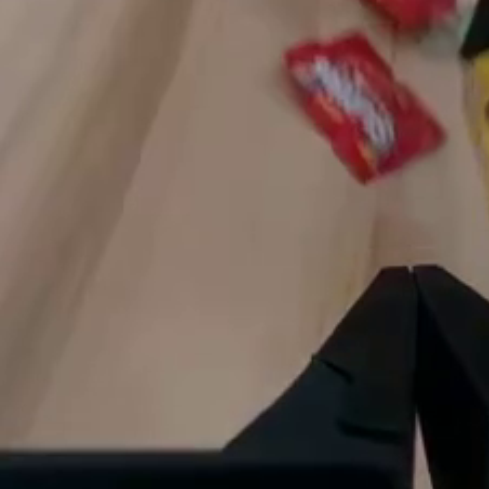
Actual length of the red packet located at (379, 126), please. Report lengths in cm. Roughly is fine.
8 centimetres
